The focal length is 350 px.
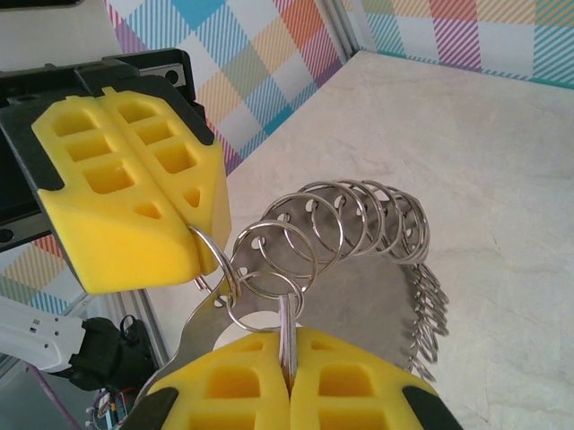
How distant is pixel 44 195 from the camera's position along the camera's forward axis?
0.278 feet

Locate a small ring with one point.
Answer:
(265,305)

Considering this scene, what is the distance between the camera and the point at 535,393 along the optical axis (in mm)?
333

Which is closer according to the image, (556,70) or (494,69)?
(556,70)

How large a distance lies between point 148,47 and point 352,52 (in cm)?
47.8

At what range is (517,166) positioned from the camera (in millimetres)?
470

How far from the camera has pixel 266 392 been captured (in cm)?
6.2

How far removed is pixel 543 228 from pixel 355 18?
0.605 metres

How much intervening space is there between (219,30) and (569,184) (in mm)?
640

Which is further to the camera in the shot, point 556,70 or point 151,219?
point 556,70

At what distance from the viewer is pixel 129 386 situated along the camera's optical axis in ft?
1.759

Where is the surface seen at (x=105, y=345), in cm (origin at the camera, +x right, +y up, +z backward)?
(-25.5, -18.6, -50.2)

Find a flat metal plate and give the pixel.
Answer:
(359, 296)

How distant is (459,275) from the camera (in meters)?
0.428

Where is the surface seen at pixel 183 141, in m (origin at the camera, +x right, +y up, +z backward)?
(-0.031, 0.023, -0.109)

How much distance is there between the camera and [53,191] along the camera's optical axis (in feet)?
0.283

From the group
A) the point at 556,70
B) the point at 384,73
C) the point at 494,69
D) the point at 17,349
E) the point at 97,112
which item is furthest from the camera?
the point at 384,73

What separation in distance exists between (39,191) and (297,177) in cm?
59.7

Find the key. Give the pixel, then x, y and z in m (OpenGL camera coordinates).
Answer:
[285,321], at (0.001, -0.024, -0.080)

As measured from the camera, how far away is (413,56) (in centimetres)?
72.1
